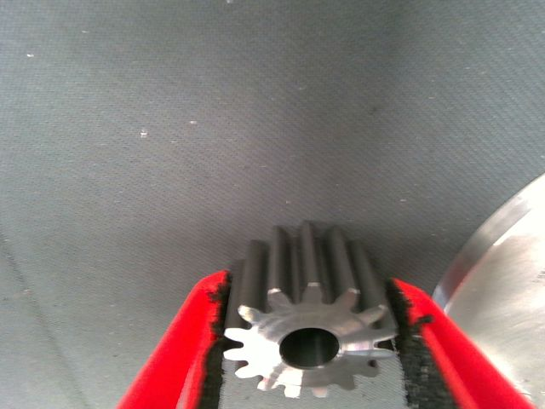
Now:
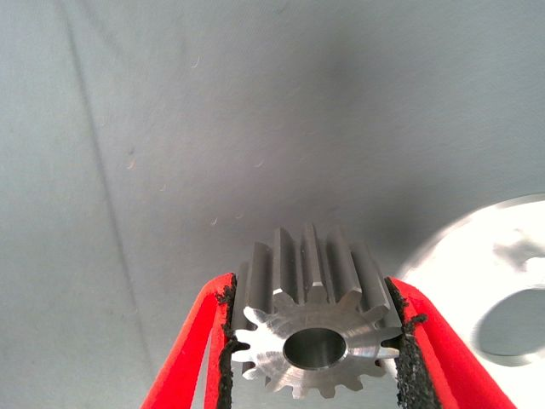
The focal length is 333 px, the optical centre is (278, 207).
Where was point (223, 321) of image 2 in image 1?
on the gripper
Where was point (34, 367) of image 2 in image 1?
out of view
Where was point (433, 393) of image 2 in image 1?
on the gripper
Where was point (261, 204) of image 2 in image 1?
[234, 98]
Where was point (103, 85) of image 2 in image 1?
out of view
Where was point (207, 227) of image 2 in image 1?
[132, 146]
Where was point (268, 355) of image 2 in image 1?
moved
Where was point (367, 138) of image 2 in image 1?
out of view
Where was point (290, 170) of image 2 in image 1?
[295, 24]
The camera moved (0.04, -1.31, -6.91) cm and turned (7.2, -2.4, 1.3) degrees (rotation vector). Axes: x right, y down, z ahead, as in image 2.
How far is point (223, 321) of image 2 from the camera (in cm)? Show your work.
In image 1: it moves with the camera, so can't triangulate
Estimated depth ≈ 7.8 cm
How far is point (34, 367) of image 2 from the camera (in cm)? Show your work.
In image 1: out of view, so can't triangulate
Estimated depth ≈ 19.0 cm
